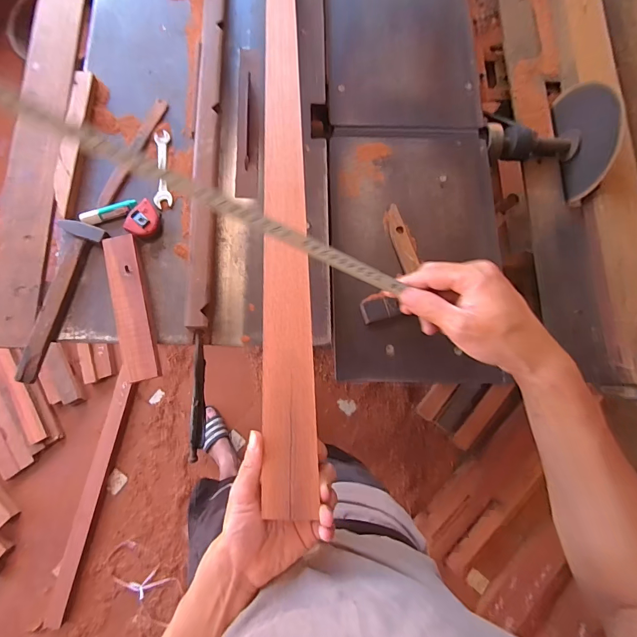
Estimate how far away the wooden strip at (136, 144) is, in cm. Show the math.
Edges: (164, 101), (101, 206)
True size ≈ 24.5 cm
Size in pixels = sqrt((164 - 101)^2 + (206 - 101)^2) = 122 px
Focal length ≈ 380 px
Depth = focal length * true size / size in pixels = 380 * 24.5 / 122 = 76.3 cm
